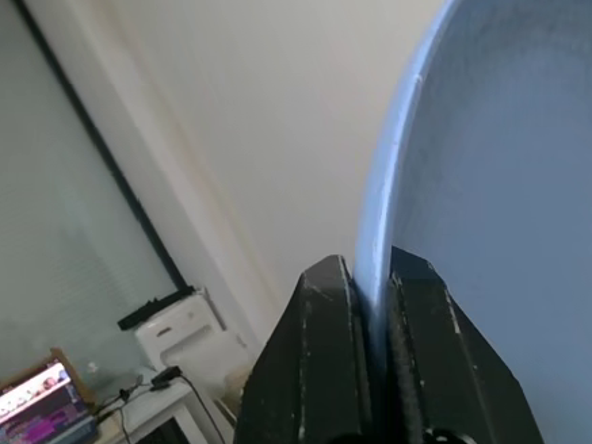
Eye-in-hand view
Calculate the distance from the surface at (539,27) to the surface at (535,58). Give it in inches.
0.3in
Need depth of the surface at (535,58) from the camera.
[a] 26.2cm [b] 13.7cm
b
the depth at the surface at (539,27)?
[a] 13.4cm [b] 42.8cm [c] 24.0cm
a
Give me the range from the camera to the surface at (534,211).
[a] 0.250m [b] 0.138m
b
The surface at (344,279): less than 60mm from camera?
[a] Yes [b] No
b
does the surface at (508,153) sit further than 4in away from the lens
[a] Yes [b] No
a
